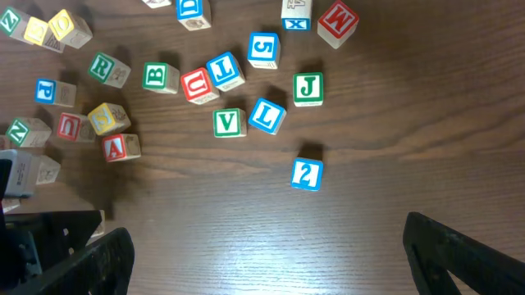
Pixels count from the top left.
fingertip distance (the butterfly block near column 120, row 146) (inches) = 10.9
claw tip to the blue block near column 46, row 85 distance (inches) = 14.8
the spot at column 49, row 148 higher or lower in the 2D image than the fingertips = higher
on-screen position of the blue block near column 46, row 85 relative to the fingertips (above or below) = above
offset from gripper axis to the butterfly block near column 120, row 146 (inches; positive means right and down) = -6.5, 2.3
